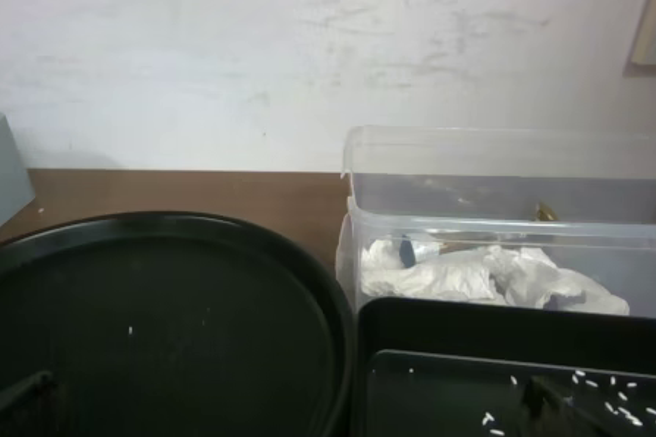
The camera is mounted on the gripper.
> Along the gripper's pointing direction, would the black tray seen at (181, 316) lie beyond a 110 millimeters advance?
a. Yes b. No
a
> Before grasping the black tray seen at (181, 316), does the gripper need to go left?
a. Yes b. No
a
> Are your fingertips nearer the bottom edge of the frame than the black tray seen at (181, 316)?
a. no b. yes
b
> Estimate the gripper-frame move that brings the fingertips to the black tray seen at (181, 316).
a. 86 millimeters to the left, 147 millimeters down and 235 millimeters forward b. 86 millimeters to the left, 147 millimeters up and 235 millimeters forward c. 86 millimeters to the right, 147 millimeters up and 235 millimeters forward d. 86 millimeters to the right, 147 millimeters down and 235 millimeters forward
a
